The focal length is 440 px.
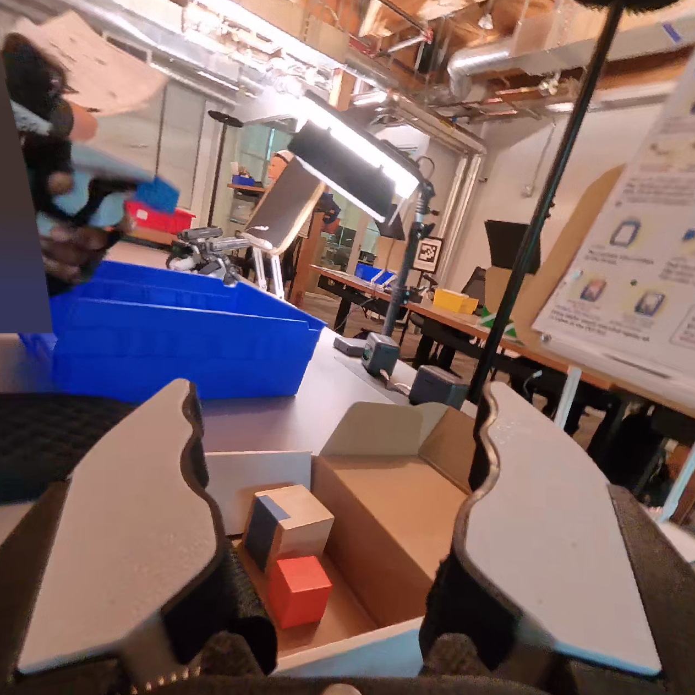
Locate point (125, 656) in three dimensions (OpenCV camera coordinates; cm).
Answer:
(-3.0, 4.2, 5.4)

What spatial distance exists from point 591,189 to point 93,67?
73.0cm

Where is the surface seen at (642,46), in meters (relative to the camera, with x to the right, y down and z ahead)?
(1.946, -1.922, 3.312)

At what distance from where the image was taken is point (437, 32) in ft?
17.409

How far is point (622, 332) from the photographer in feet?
1.583

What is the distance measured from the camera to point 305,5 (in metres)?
5.106

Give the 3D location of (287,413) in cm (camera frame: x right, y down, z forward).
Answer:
(-7.3, 8.6, 51.5)

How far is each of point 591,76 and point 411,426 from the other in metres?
1.689

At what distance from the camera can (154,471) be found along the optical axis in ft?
0.280

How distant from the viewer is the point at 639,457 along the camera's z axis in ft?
6.003

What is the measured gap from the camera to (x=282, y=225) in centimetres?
127.5

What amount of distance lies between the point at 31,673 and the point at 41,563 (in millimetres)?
18

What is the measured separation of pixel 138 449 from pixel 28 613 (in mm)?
37

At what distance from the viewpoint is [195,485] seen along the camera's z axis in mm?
88

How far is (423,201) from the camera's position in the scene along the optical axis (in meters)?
1.031

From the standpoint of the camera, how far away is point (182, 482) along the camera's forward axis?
0.271 ft
